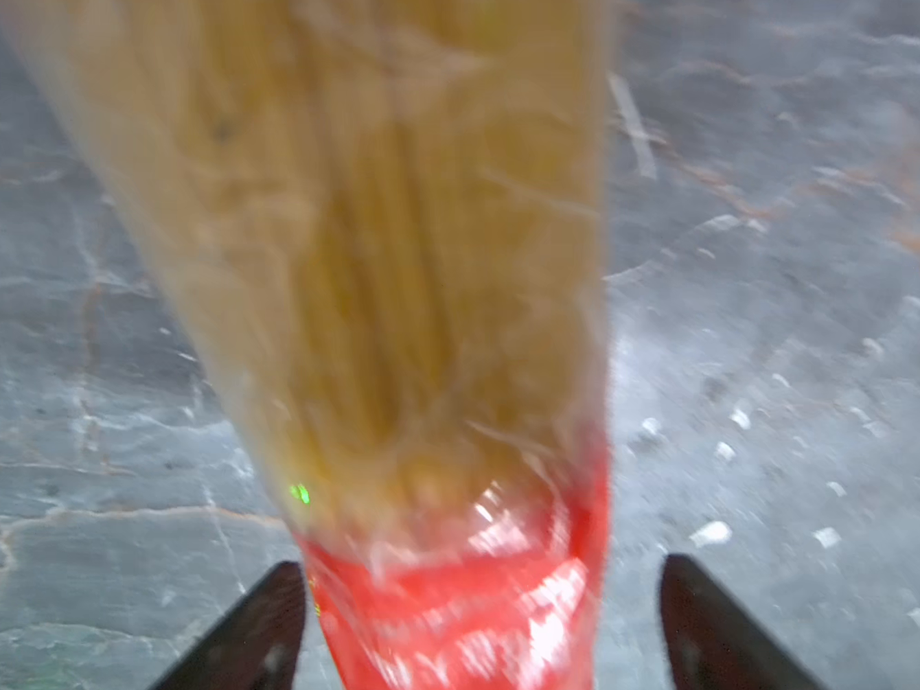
Question: how far from the red pasta bag seen at (453,634) are the gripper tips right now
(in millimetres) Digits only.
Answer: 8

